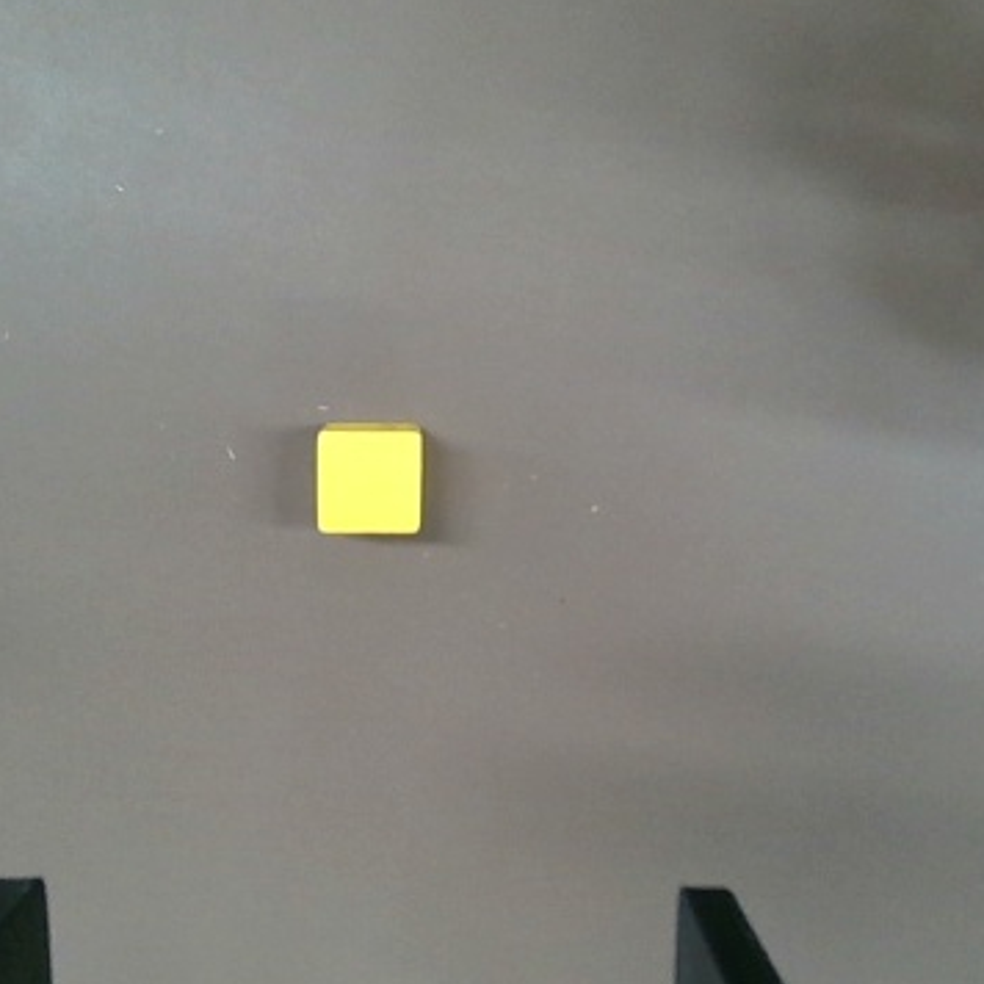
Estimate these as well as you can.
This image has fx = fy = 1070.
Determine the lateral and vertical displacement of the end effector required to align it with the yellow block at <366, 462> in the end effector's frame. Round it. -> Left: 1 in, up: 2 in
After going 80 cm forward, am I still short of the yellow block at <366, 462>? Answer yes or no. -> No
